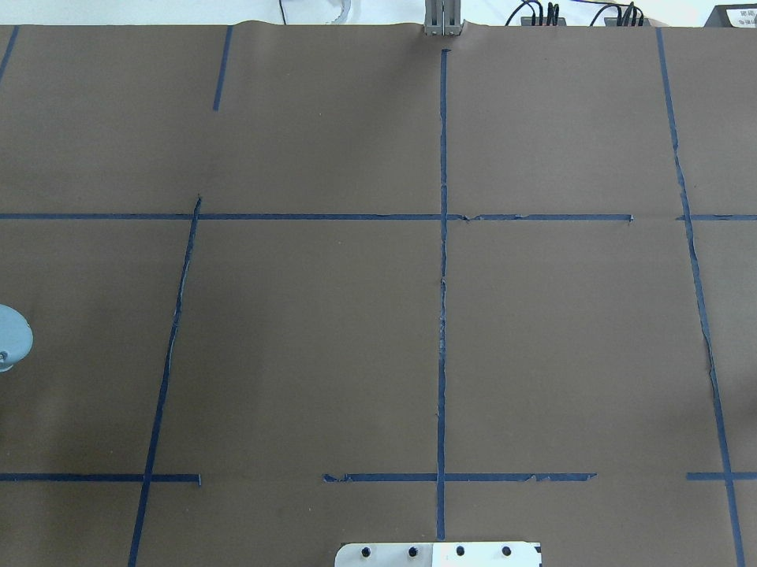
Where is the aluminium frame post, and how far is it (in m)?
(441, 17), 0.992 m
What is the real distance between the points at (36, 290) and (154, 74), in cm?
42.8
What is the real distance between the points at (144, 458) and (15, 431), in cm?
18.8
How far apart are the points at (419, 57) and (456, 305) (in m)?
0.490
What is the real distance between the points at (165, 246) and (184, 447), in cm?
32.2
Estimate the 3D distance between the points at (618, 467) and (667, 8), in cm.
96.8
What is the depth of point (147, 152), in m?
0.936
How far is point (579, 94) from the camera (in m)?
0.986
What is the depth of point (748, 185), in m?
0.926
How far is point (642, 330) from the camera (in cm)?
83.2
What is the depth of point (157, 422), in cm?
77.8
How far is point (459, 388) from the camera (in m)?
0.799
